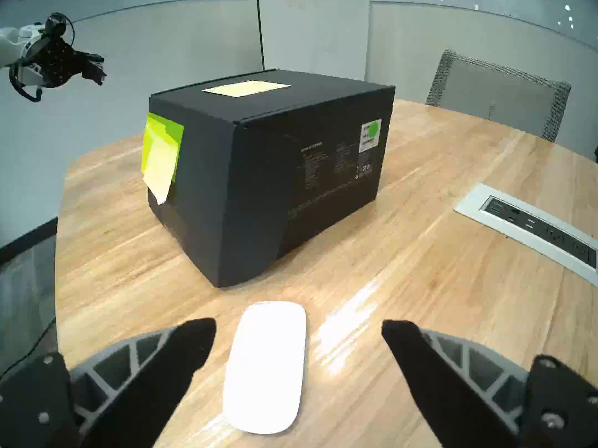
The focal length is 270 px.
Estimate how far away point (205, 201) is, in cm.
24.2
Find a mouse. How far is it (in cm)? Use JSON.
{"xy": [265, 370], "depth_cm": 19.6}
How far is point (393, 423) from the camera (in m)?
0.177
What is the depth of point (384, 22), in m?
2.189
